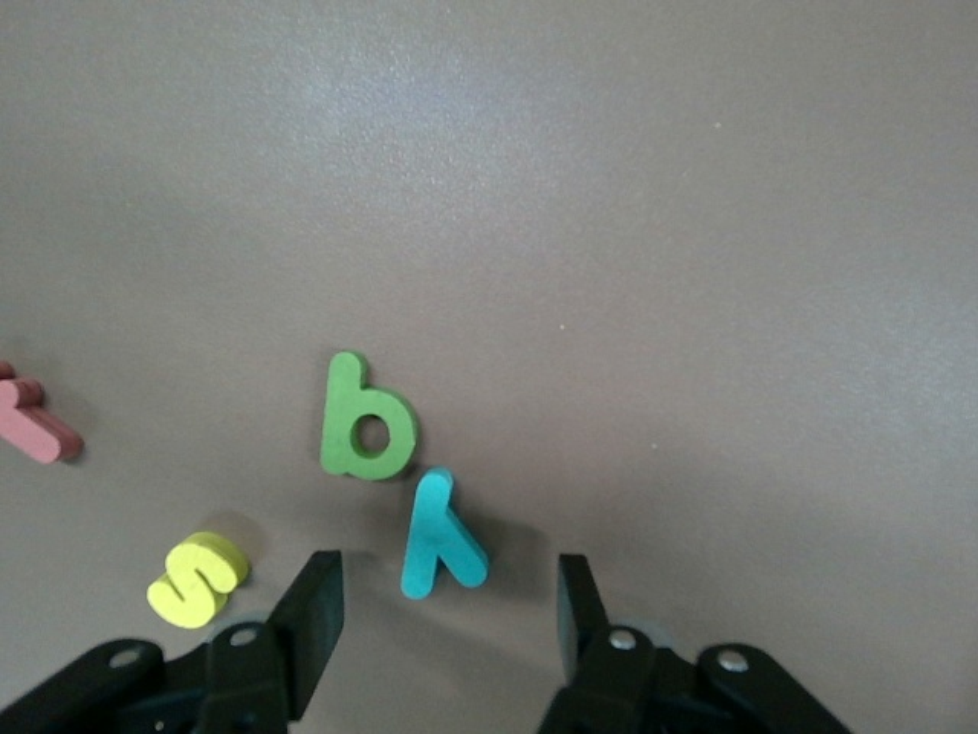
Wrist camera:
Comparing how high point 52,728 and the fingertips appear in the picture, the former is lower.
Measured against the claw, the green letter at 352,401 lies left.
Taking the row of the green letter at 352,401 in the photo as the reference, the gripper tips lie below it.
